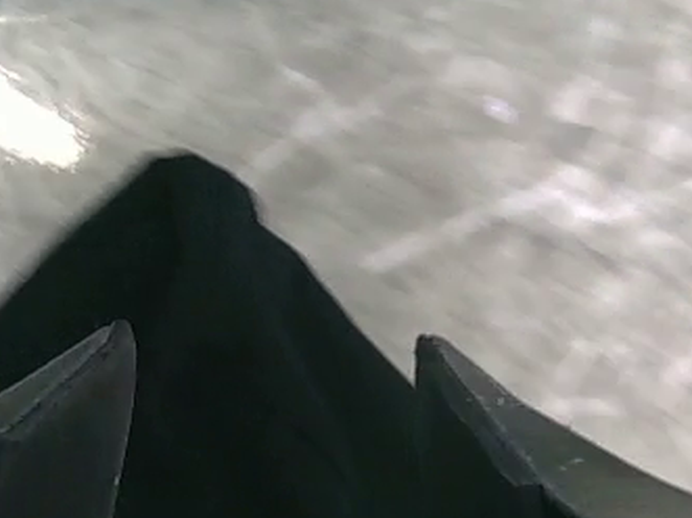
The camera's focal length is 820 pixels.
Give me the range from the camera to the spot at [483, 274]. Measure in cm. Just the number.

26.4

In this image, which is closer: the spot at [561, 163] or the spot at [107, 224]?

spot at [107, 224]

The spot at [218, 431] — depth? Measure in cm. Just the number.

22.3

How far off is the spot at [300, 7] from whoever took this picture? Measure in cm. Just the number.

23.4

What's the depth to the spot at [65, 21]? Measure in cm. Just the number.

20.9

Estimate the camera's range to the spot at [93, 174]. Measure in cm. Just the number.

21.4

